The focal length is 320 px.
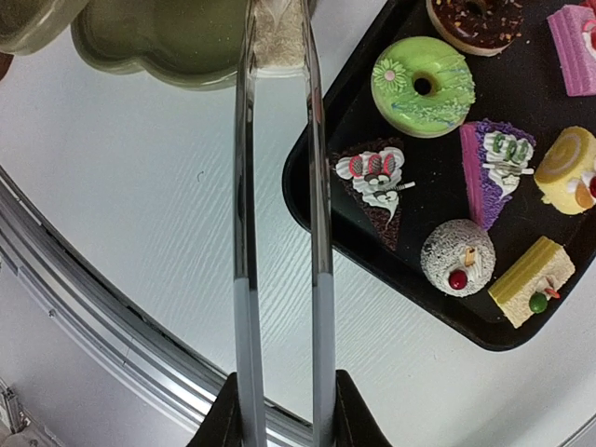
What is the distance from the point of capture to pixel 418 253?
22.7 centimetres

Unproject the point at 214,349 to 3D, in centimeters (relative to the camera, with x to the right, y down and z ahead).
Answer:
(-7.5, 12.3, 29.1)

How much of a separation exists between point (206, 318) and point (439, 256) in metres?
0.208

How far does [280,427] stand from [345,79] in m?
0.329

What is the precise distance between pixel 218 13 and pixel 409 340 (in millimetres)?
309

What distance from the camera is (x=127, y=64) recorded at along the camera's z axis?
22.8 centimetres

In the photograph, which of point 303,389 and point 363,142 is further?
point 303,389

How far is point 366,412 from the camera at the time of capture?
0.230 ft

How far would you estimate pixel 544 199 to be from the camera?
0.185m

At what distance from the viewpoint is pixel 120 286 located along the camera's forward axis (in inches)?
11.84

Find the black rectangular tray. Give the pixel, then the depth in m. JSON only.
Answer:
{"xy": [433, 177], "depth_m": 0.212}

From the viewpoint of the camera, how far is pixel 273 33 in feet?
0.345

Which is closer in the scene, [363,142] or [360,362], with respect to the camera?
[363,142]

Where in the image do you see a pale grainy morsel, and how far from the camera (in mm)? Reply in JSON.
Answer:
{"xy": [277, 33], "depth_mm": 105}

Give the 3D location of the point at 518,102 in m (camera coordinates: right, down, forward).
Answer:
(0.167, -0.089, 0.183)

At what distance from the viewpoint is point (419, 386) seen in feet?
0.835

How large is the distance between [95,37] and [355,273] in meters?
0.325

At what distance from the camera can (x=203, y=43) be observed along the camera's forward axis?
0.720 ft

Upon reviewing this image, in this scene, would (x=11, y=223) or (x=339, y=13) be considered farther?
(x=11, y=223)
